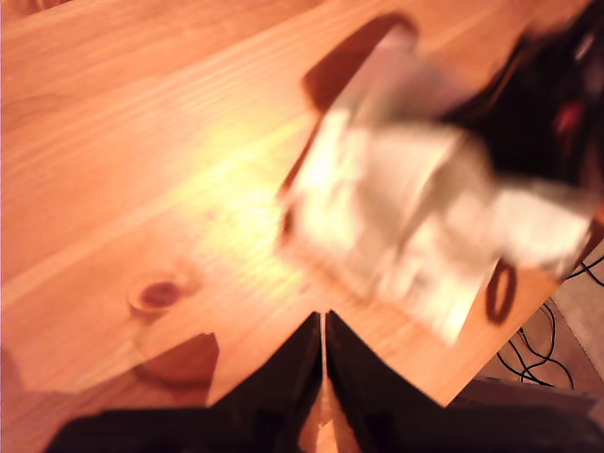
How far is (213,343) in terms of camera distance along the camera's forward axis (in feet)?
0.655

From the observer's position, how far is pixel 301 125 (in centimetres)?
22.7

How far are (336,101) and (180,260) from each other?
0.120 meters

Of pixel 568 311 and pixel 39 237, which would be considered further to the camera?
pixel 568 311

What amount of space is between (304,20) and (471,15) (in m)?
0.120

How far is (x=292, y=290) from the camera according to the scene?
0.709ft

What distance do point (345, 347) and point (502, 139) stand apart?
0.500 feet

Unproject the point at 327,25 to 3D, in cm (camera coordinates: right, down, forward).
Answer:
(0.8, -11.7, 23.9)

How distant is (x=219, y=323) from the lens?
0.201 metres

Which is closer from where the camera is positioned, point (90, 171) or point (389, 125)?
point (90, 171)

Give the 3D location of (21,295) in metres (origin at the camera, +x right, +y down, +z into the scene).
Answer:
(-0.118, 0.025, 0.173)

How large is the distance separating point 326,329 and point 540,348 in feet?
4.907

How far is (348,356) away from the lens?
0.326 ft

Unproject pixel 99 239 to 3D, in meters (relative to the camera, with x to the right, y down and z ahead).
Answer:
(-0.092, 0.002, 0.186)

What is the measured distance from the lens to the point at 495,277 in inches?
10.49

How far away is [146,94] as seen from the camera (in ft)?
0.653

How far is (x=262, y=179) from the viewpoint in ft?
0.709

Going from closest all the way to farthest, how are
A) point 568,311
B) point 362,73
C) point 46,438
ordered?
point 46,438
point 362,73
point 568,311

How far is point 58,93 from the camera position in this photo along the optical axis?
0.186m

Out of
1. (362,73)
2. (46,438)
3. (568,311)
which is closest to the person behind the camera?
(46,438)

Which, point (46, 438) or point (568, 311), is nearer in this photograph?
point (46, 438)

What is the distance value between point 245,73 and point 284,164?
50 millimetres

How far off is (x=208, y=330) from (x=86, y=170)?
8.9 cm
